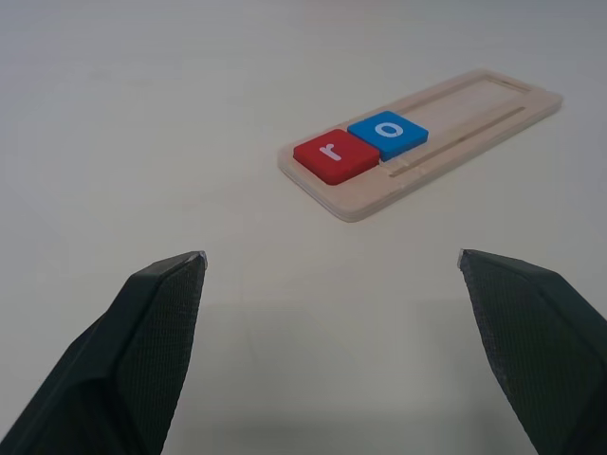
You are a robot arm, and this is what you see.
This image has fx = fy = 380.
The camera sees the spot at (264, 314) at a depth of 4.7 inches.
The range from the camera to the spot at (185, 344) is 3.4 inches.
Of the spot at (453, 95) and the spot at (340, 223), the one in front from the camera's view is the spot at (340, 223).
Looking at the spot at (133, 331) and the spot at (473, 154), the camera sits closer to the spot at (133, 331).
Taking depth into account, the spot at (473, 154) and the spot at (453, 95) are 2.5 inches apart.
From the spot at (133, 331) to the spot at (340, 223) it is 4.2 inches.
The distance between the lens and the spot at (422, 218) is 6.2 inches.
